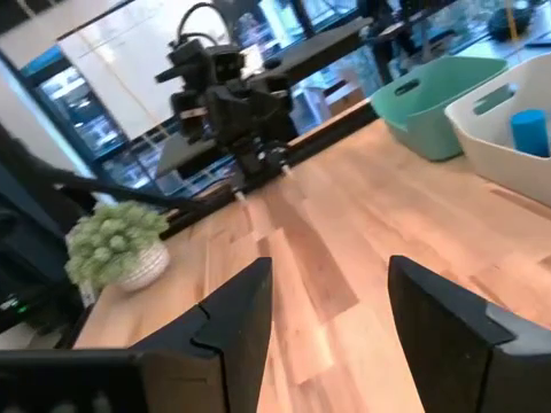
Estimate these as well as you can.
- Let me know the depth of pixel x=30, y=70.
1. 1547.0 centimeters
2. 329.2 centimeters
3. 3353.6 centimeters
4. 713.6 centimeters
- 2.
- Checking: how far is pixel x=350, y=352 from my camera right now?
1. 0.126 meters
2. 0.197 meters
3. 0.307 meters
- 3.
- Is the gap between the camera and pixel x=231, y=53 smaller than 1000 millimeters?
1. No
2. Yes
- 2.
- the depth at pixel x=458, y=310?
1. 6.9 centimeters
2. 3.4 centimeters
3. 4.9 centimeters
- 1.
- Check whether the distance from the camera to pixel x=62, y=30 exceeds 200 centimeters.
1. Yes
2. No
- 1.
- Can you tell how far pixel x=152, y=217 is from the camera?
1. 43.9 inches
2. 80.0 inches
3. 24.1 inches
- 3.
